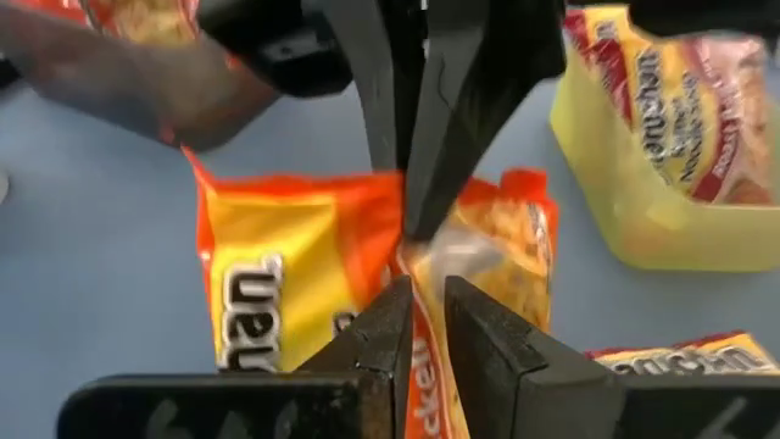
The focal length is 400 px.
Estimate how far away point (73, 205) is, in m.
0.242
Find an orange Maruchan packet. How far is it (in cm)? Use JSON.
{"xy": [711, 360], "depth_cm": 17.4}
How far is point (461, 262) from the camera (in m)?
0.111
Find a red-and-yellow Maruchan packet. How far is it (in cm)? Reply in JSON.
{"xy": [299, 233], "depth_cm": 10.4}
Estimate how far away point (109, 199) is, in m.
0.248
